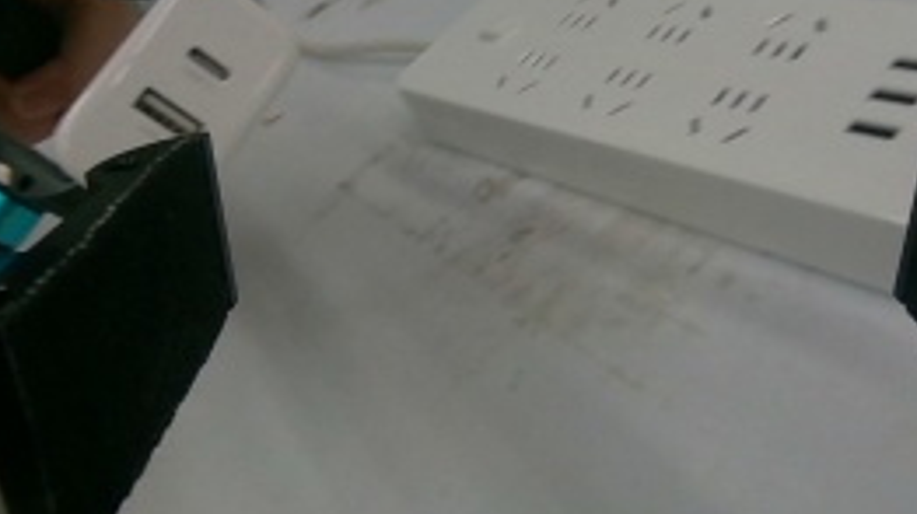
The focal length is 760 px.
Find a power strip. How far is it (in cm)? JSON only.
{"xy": [722, 106], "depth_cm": 22.8}
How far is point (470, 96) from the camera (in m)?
0.28
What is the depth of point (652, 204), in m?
0.24
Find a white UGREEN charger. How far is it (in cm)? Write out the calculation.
Position in the image: (190, 75)
Endpoints: (117, 49), (237, 146)
Size in the image = √((237 - 117)² + (146 - 49)²) = 154 px
Real size ≈ 2.8 cm
Depth = focal length × real size / size in the image = 760 × 2.8 / 154 = 13.8 cm
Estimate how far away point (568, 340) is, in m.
0.23
